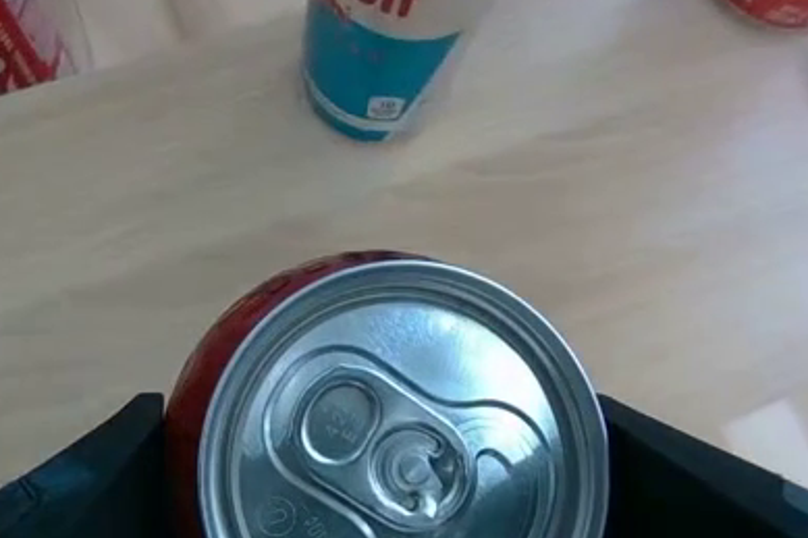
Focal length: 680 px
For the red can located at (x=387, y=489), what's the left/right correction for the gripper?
0.3 cm to the left
